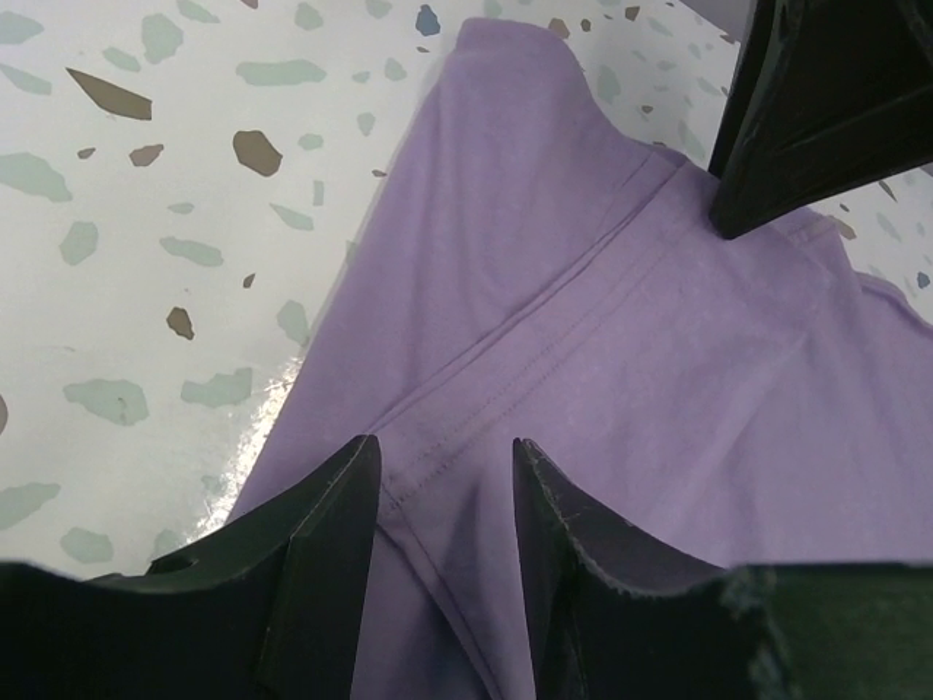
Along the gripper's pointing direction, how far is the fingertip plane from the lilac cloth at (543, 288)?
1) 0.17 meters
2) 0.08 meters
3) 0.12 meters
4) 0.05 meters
2)
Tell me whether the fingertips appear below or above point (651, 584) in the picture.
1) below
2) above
2)
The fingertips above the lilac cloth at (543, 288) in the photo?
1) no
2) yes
1)
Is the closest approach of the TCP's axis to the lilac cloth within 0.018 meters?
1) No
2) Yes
1)
